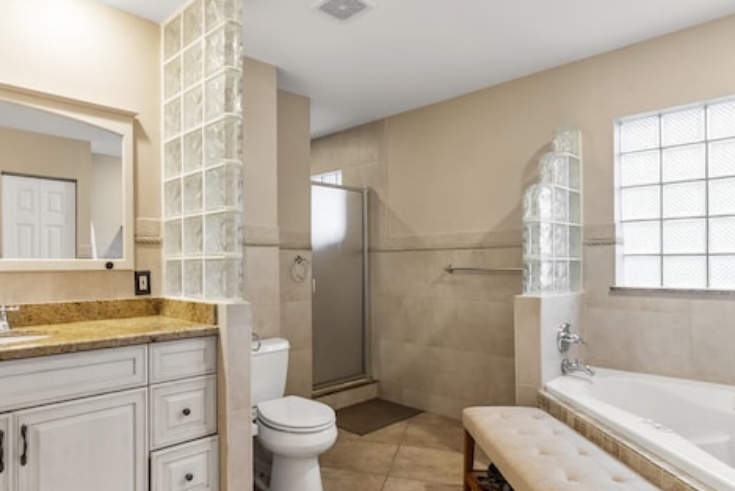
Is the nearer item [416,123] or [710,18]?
[710,18]

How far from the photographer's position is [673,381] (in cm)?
253

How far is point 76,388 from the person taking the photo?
5.21 ft

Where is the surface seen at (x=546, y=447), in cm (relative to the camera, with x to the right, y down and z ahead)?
(68, 78, 186)

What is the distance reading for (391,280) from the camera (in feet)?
12.9

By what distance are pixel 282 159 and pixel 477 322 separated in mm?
1804

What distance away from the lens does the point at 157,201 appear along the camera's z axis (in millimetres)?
2335

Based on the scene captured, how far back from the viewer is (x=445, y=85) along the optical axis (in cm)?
333

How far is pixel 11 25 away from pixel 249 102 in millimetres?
1210

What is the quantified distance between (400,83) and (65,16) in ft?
6.69

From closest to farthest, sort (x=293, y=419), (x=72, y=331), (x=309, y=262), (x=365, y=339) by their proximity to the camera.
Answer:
1. (x=72, y=331)
2. (x=293, y=419)
3. (x=309, y=262)
4. (x=365, y=339)

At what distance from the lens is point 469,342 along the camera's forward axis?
3.43 metres

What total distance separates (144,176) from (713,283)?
10.0 feet

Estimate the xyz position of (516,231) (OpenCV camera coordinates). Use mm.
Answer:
(988, -98, 3212)

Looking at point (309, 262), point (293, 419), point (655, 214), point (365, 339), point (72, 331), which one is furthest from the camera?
point (365, 339)

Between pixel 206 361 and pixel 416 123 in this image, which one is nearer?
pixel 206 361

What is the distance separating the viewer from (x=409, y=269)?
150 inches

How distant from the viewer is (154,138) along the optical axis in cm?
233

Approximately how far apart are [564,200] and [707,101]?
0.84 metres

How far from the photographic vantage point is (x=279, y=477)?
2247 millimetres

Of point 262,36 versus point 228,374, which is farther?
point 262,36

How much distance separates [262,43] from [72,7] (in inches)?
37.3

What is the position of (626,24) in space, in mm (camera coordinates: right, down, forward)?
(1357, -1172, 2554)
